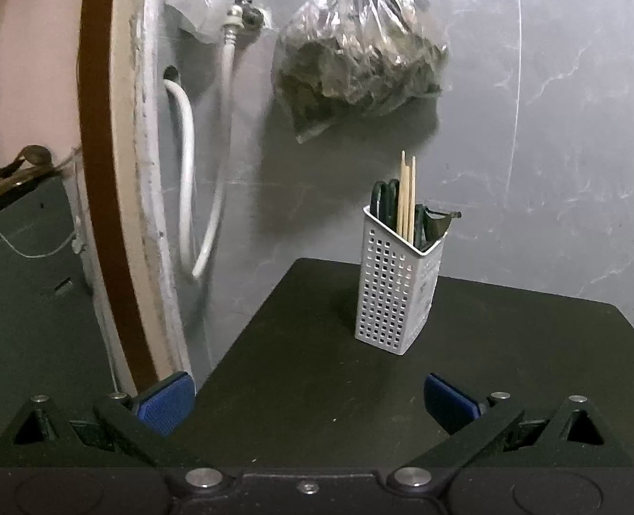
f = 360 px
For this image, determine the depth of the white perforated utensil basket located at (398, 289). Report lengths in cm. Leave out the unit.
40.0
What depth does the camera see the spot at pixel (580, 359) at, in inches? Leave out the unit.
16.1
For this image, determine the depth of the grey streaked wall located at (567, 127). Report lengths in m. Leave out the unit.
0.492
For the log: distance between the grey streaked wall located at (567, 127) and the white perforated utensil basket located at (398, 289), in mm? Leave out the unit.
459
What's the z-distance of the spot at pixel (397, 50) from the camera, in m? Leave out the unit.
0.411
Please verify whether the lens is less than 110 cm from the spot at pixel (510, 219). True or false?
True.
